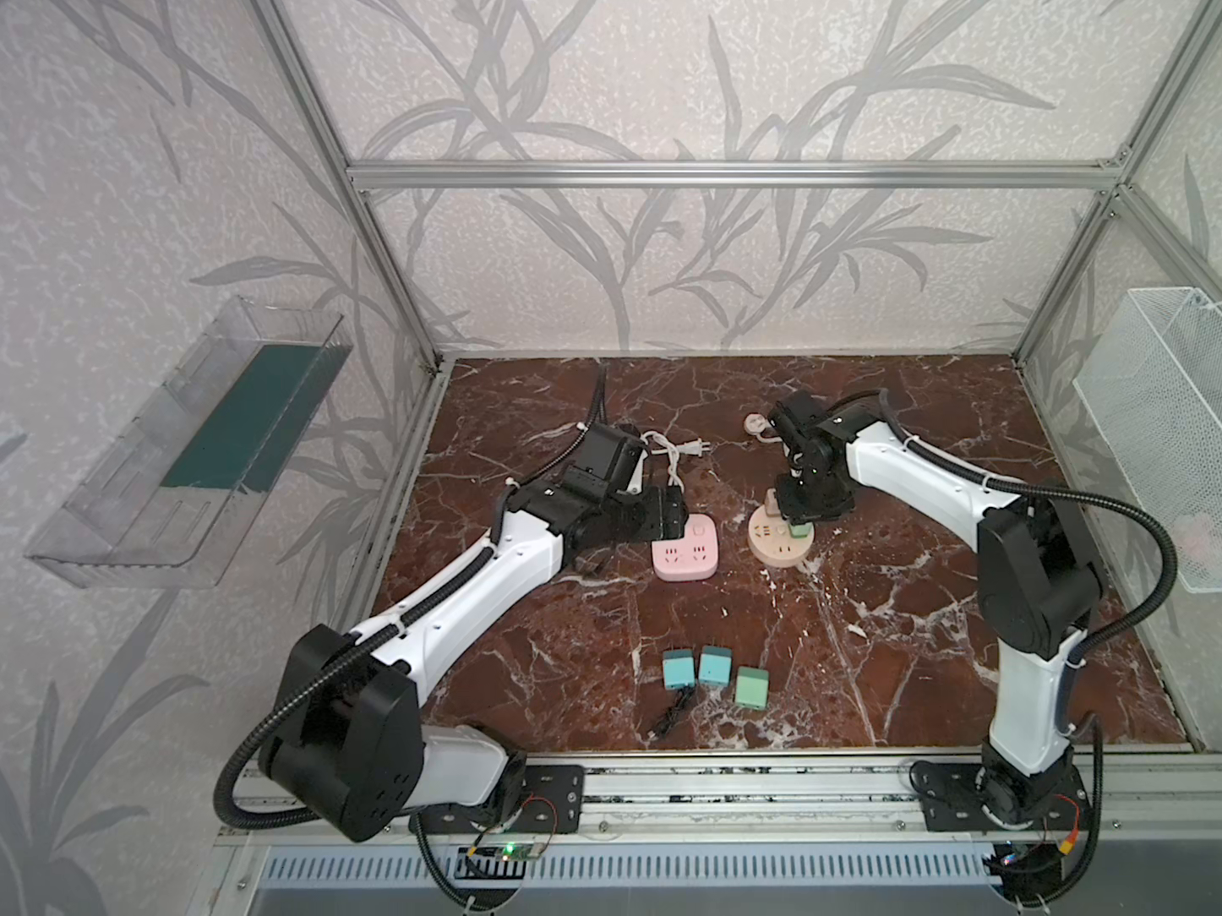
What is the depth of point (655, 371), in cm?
122.2
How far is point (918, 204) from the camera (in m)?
1.044
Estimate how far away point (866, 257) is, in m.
1.124
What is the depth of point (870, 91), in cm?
90.0
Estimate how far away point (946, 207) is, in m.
1.045
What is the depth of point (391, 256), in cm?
107.3
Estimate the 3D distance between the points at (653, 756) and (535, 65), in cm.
94.3
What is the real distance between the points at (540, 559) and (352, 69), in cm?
75.8
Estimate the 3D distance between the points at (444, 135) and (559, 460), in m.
0.592
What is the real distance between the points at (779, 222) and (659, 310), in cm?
29.1
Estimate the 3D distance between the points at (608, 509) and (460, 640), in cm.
22.4
